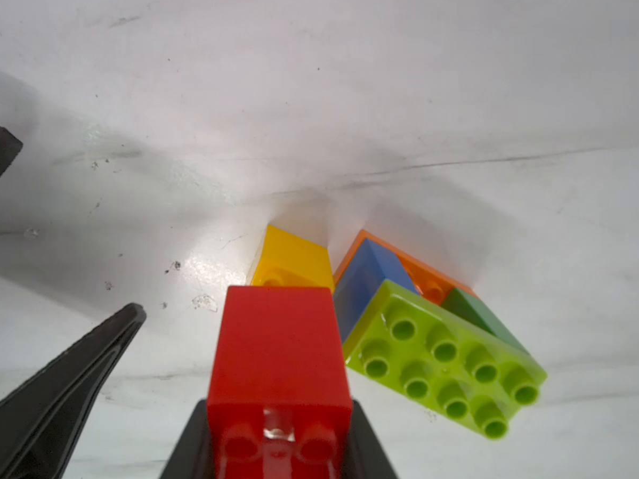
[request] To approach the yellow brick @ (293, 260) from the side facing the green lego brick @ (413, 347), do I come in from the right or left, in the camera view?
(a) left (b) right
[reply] b
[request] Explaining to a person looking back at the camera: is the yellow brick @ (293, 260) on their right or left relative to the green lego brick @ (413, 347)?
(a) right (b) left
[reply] a
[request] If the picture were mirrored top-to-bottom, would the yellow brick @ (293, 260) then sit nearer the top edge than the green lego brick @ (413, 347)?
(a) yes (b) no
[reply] b
